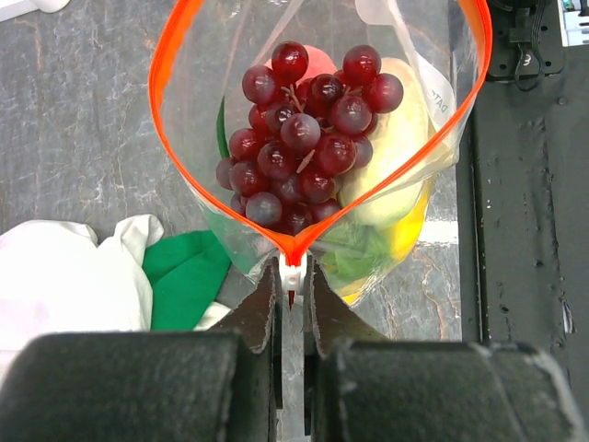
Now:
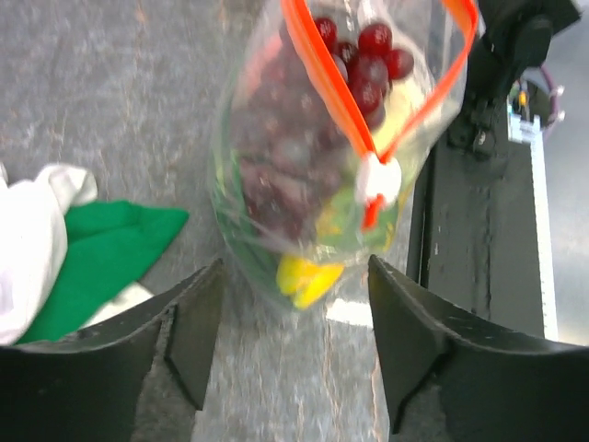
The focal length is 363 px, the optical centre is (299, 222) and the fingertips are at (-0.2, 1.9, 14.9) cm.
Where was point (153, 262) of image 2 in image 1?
[222, 281]
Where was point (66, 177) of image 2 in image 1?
[134, 228]
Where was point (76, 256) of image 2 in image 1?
[161, 295]
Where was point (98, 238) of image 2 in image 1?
[174, 274]
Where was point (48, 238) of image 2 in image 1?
[134, 294]
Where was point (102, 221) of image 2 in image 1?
[172, 257]
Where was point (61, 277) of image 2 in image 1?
[154, 317]
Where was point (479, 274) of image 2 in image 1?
[542, 221]
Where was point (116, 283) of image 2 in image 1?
[199, 308]
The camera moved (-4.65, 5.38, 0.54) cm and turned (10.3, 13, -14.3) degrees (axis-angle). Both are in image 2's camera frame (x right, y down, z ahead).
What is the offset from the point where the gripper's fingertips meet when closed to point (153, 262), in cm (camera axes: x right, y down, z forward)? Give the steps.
In image 1: (222, 281)
Lens distortion: small
Without the rotation = (222, 281) rotated by (-10.3, -13, 14.3) degrees = (102, 323)
Shift in y = 323 - 262 = 61 px
Pixels from centre = 323 - 222 = 101 px
Depth = (focal length × move down - pixels from centre × move ahead) / shift = (363 × 5.38 - 101 × 0.54) / 61 = (1952.94 - 54.54) / 61 = 1898.4 / 61 = 31.1 cm
Right of the camera ≈ -12.7 cm
Down from the camera ≈ 3.5 cm
Offset = (right, down, depth) - fingertips = (-12.7, 3.5, 31.1) - (-0.2, 1.9, 14.9) = (-12.5, 1.6, 16.2) cm
Is that point where the fingertips would close? no
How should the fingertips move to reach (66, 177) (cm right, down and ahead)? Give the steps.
In image 1: (134, 228)
Lens distortion: small
Without the rotation = (134, 228) rotated by (-10.3, -13, 14.3) degrees = (15, 240)
Shift in y = 240 - 177 = 63 px
Pixels from centre = 240 - 222 = 18 px
Depth = (focal length × move down - pixels from centre × move ahead) / shift = (363 × 5.38 - 18 × 0.54) / 63 = (1952.94 - 9.72) / 63 = 1943.22 / 63 = 30.8 cm
Right of the camera ≈ -20.1 cm
Down from the camera ≈ -3.9 cm
Offset = (right, down, depth) - fingertips = (-20.1, -3.9, 30.8) - (-0.2, 1.9, 14.9) = (-19.9, -5.8, 15.9) cm
Is that point where the fingertips would close? no
